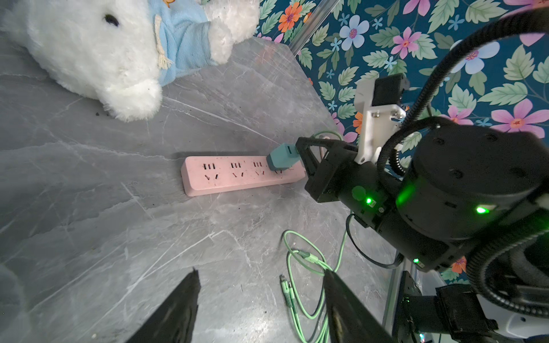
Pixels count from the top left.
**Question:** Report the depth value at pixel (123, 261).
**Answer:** Approx. 18.7 centimetres

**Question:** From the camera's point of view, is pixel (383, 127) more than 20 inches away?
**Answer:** Nope

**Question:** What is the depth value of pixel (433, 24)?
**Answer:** Approx. 50.5 centimetres

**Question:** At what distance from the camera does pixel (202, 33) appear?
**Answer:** Approx. 22.6 centimetres

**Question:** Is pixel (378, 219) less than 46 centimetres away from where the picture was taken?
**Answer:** Yep

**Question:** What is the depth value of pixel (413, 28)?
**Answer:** Approx. 52.9 centimetres

